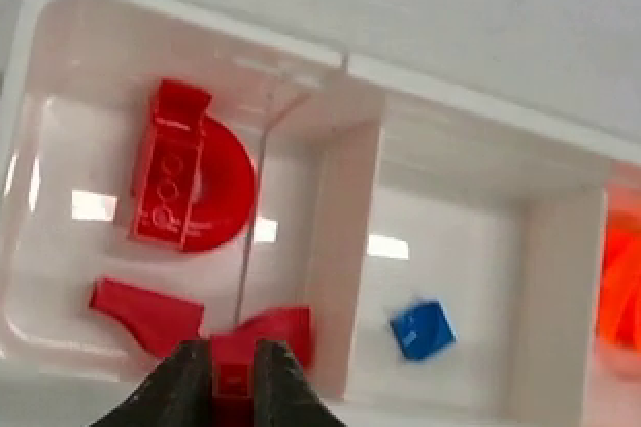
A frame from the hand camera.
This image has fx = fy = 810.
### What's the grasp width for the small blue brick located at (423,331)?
Approx. 1.8 cm

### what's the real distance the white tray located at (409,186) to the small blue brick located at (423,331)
Approx. 5.1 cm

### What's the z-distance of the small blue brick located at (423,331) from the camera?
Approx. 27.5 cm

